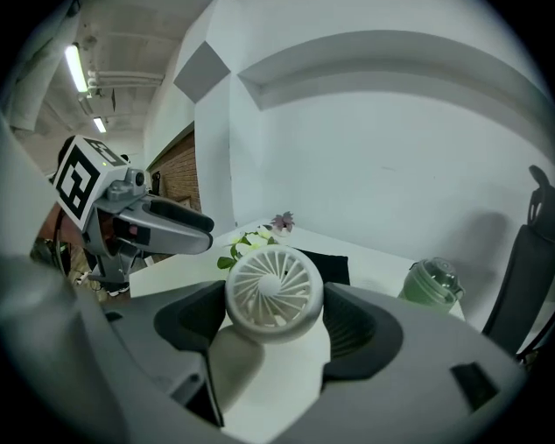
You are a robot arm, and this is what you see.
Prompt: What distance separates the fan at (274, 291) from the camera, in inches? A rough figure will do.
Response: The depth is 3 in.

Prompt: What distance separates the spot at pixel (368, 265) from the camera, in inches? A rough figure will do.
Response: The depth is 13 in.

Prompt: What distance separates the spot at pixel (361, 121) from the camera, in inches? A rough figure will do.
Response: The depth is 14 in.

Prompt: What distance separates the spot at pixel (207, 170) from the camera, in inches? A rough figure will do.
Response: The depth is 26 in.

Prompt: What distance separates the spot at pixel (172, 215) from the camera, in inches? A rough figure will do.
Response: The depth is 6 in.

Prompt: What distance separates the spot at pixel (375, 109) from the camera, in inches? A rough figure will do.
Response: The depth is 12 in.

